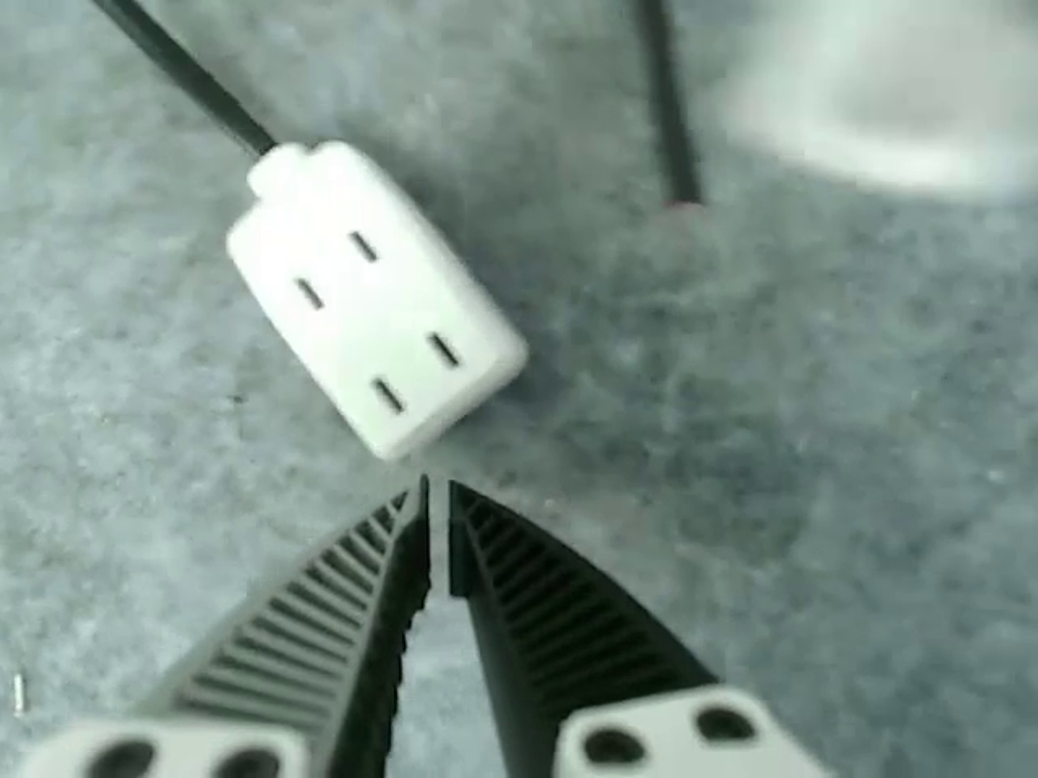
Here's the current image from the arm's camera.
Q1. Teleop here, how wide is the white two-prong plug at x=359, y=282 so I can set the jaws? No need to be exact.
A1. around 3 cm

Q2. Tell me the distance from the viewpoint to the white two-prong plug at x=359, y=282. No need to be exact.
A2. around 12 cm

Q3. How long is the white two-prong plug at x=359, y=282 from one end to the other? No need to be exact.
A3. around 6 cm

